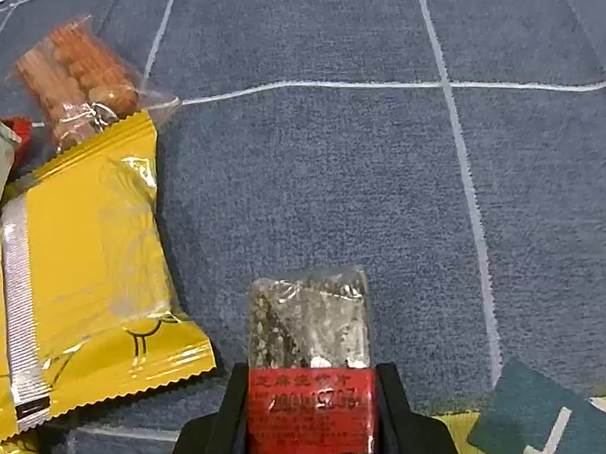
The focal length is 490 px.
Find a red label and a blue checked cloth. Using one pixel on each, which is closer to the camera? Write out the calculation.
Red label: pixel (301, 411), depth ≈ 9.6 cm
Blue checked cloth: pixel (533, 95), depth ≈ 16.8 cm
Comparison: 9.6 < 16.8
Answer: red label
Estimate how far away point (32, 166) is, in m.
0.179
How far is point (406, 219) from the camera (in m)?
0.150
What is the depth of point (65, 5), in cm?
23.5
